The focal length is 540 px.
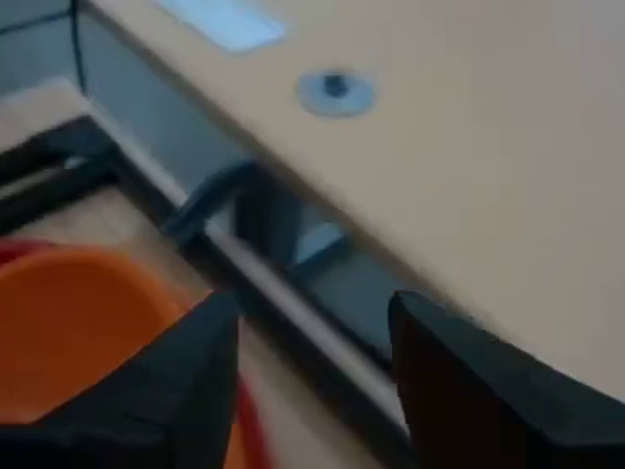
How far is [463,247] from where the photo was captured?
406mm

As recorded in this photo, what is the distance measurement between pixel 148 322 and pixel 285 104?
292mm

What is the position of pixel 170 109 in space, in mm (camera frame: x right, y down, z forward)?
(-139, -122, 517)

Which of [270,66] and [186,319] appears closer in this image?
[186,319]

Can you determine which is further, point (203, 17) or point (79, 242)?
point (203, 17)

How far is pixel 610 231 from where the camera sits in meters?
0.434

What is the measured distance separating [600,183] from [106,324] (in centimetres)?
40.5

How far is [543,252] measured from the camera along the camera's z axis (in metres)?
0.413

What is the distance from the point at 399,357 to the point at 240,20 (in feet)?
1.911

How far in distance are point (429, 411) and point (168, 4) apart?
2.114 ft

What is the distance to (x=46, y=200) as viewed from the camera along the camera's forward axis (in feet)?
1.383

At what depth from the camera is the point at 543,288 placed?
38.9cm

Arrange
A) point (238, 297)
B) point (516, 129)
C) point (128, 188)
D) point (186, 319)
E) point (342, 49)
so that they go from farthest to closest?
point (342, 49) → point (516, 129) → point (128, 188) → point (238, 297) → point (186, 319)

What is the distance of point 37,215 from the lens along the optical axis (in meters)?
0.417

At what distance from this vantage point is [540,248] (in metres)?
0.414

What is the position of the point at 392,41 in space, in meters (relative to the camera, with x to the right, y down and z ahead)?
(0.088, -0.215, 0.608)

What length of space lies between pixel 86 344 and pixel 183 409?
247 mm

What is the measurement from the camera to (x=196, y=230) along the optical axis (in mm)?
414

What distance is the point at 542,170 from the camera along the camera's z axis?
476mm

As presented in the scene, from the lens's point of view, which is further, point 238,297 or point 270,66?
point 270,66

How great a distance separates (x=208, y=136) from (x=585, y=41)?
1.491ft

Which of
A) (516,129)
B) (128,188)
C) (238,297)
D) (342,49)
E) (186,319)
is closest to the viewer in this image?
(186,319)

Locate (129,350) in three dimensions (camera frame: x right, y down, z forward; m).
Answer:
(-0.096, 0.061, 0.279)
